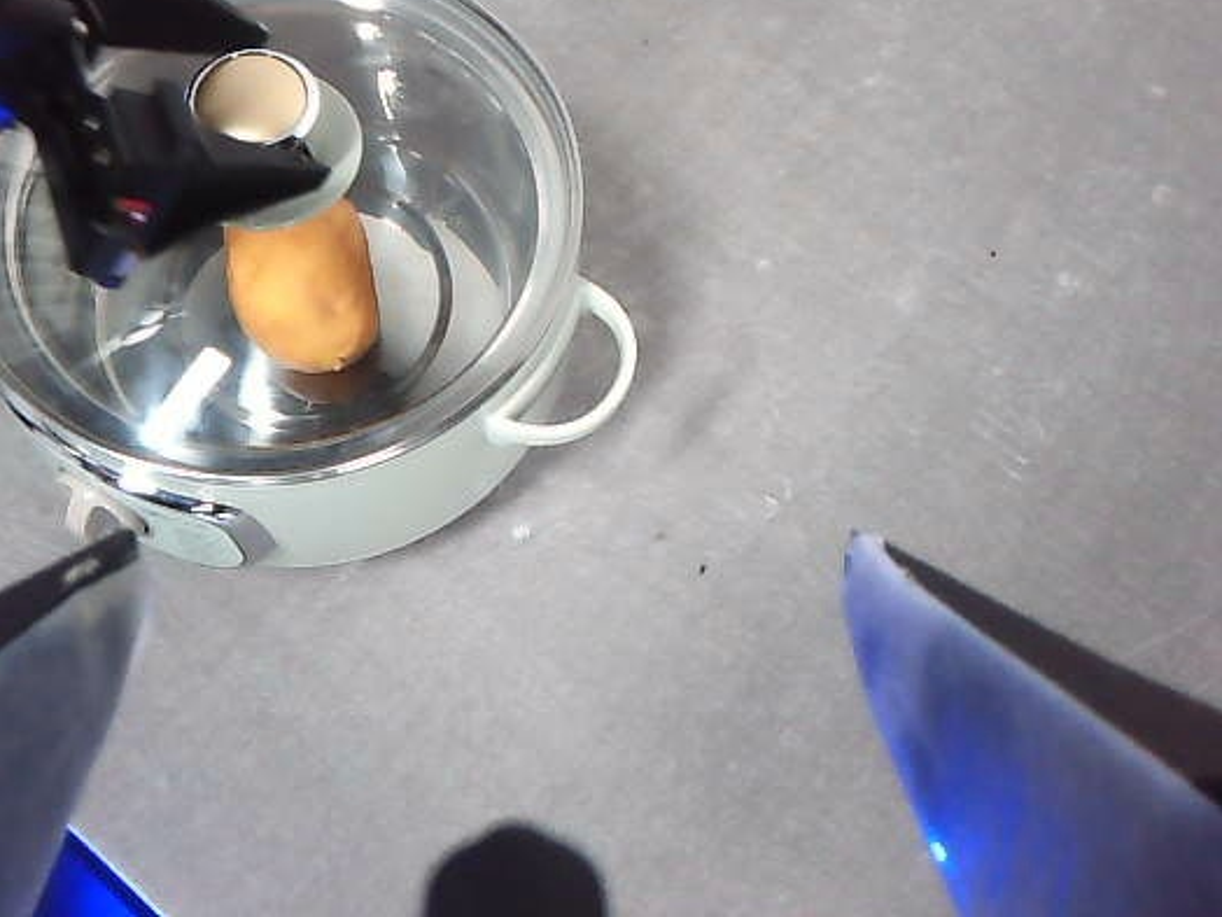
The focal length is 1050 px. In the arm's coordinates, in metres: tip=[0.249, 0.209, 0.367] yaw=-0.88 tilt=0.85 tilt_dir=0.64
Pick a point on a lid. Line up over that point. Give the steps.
Lid: pixel (145, 374)
Spot straight below the gripper: (433, 793)
Offset right in the picture: about -0.132 m
Offset up in the picture: about 0.159 m
Picture right, in the arm's axes = (cos(yaw), sin(yaw)) = (cos(-0.88), sin(-0.88)) = (0.637, -0.771)
Picture up, in the arm's axes = (-sin(yaw), cos(yaw)) = (0.771, 0.637)
Move = offset right * picture right + offset up * picture up = -0.132 * (0.637, -0.771) + 0.159 * (0.771, 0.637) = (0.039, 0.203) m
New position = tip + move = (0.249, 0.209) + (0.039, 0.203) = (0.288, 0.412) m
Length of the move = sqrt(0.039^2 + 0.203^2) = 0.207 m
Lined up before the move (within 0.02 m)? 0.207 >= 0.02, so no
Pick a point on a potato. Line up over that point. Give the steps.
Potato: pixel (302, 285)
Spot straight below the gripper: (433, 793)
Offset right in the picture: about -0.063 m
Offset up in the picture: about 0.182 m
Picture right, in the arm's axes = (cos(yaw), sin(yaw)) = (cos(-0.88), sin(-0.88)) = (0.637, -0.771)
Picture up, in the arm's axes = (-sin(yaw), cos(yaw)) = (0.771, 0.637)
Move = offset right * picture right + offset up * picture up = -0.063 * (0.637, -0.771) + 0.182 * (0.771, 0.637) = (0.100, 0.165) m
New position = tip + move = (0.249, 0.209) + (0.100, 0.165) = (0.349, 0.374) m
Length of the move = sqrt(0.100^2 + 0.165^2) = 0.193 m
Lined up before the move (within 0.02 m)? 0.193 >= 0.02, so no
